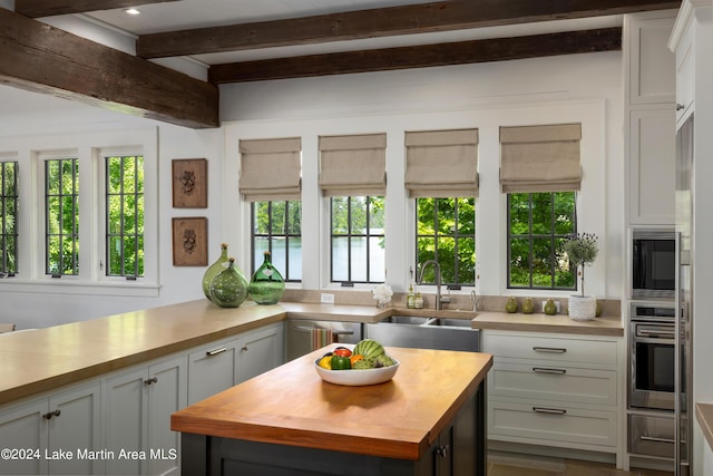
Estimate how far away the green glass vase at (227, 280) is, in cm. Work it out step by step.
Edges: (230, 258), (230, 308)
Real span ≈ 36.3 cm
Apparent span = 308 - 258 = 50 px
Focal length ≈ 670 px
Depth = focal length · real span / apparent span = 670 · 36.3 / 50 = 486.4 cm
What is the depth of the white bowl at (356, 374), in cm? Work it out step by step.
Edges: (316, 371), (396, 372)
Real span ≈ 31.1 cm
Apparent span = √((396 - 316)² + (372 - 371)²) = 80 px
Depth = focal length · real span / apparent span = 670 · 31.1 / 80 = 260.5 cm
